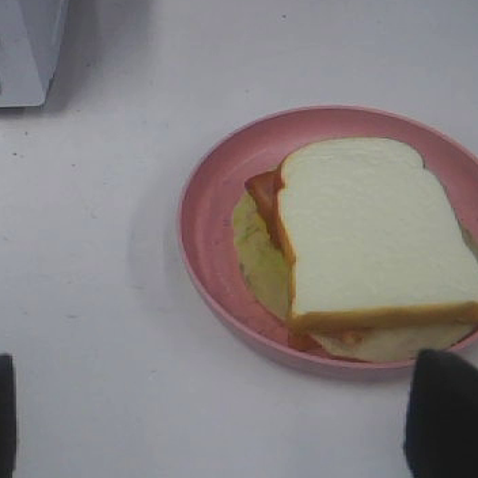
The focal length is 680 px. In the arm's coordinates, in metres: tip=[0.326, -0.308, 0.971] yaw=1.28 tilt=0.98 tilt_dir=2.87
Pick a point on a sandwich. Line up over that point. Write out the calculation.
Sandwich: pixel (370, 245)
Spot straight below the gripper: below the picture
Error right in the picture ~ 0.091 m
Error up in the picture ~ 0.168 m
Picture right, in the arm's axes = (cos(yaw), sin(yaw)) = (cos(1.28), sin(1.28)) = (0.287, 0.958)
Picture up, in the arm's axes = (-sin(yaw), cos(yaw)) = (-0.958, 0.287)
Move = error right * picture right + error up * picture up = 0.091 * (0.287, 0.958) + 0.168 * (-0.958, 0.287) = (-0.135, 0.135) m
Target = tip + move = (0.326, -0.308) + (-0.135, 0.135) = (0.191, -0.173) m
Distance to move = sqrt((-0.135)**2 + 0.135**2) = 0.191 m
Lined up before the move (within 0.02 m)? 0.191 >= 0.02, so no
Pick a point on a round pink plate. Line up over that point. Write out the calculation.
Round pink plate: pixel (220, 251)
Spot straight below the gripper: below the picture
Error right in the picture ~ 0.007 m
Error up in the picture ~ 0.194 m
Picture right, in the arm's axes = (cos(yaw), sin(yaw)) = (cos(1.28), sin(1.28)) = (0.287, 0.958)
Picture up, in the arm's axes = (-sin(yaw), cos(yaw)) = (-0.958, 0.287)
Move = error right * picture right + error up * picture up = 0.007 * (0.287, 0.958) + 0.194 * (-0.958, 0.287) = (-0.184, 0.062) m
Target = tip + move = (0.326, -0.308) + (-0.184, 0.062) = (0.142, -0.246) m
Distance to move = sqrt((-0.184)**2 + 0.062**2) = 0.194 m
Lined up before the move (within 0.02 m)? 0.194 >= 0.02, so no
